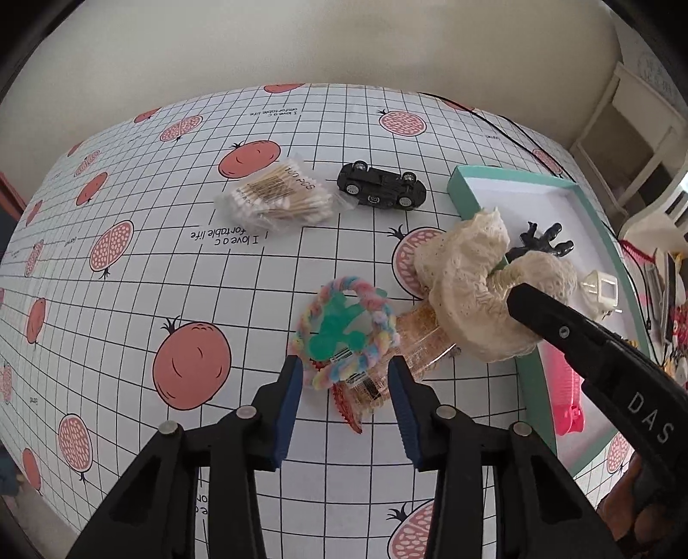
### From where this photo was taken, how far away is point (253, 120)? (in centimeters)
28.0 cm.

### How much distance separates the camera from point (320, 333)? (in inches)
5.9 in.

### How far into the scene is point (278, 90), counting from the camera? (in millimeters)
317 mm.

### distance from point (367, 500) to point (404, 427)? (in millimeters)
100 mm.

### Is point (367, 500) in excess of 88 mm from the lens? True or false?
True.

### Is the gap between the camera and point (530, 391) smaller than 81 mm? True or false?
False.

